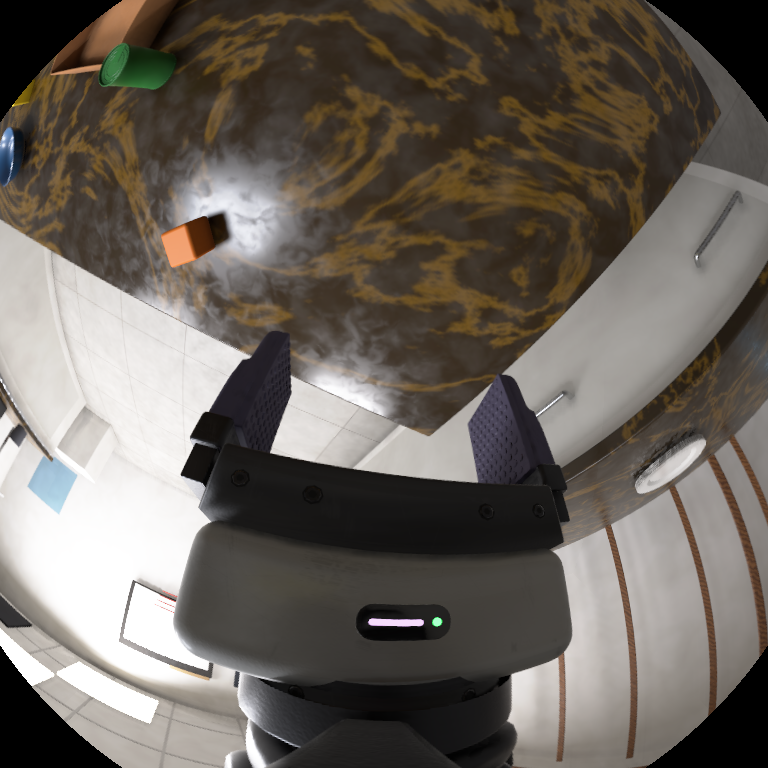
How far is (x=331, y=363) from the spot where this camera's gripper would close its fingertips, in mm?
309

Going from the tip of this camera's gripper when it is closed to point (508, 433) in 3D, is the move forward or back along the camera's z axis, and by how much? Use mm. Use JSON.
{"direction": "back", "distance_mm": 27}

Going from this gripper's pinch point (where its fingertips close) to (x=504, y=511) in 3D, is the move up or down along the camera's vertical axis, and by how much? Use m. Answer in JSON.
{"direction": "down", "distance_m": 0.034}

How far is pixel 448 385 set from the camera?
447 millimetres

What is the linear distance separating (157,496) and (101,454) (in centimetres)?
113.4

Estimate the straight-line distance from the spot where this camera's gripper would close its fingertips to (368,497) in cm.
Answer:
7.5

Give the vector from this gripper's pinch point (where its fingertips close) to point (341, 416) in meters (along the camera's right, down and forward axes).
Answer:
(-0.280, 0.212, 1.675)

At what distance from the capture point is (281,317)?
37.4 centimetres

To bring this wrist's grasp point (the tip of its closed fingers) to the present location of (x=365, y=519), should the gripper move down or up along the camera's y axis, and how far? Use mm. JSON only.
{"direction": "down", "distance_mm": 30}

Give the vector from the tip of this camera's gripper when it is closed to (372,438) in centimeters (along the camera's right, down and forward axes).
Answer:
(-8.4, 38.5, 182.0)

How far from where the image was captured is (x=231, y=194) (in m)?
0.252

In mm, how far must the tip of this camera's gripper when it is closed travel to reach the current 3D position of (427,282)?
244

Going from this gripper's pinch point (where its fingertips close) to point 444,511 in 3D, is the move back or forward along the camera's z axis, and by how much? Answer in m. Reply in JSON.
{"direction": "back", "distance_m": 0.070}

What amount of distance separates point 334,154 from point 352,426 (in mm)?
1734

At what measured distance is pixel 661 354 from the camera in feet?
1.654

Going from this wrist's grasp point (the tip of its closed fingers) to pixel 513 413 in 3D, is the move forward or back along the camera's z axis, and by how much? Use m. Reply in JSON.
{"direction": "back", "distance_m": 0.027}

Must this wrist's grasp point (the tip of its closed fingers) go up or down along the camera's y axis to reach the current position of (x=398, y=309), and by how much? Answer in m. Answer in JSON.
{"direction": "up", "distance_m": 0.098}

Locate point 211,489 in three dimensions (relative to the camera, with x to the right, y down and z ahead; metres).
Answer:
(-0.040, 0.024, 0.053)

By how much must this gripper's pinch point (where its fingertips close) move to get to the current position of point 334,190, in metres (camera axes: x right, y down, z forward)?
(-0.058, -0.216, 0.127)

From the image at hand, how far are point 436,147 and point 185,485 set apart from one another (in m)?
4.309
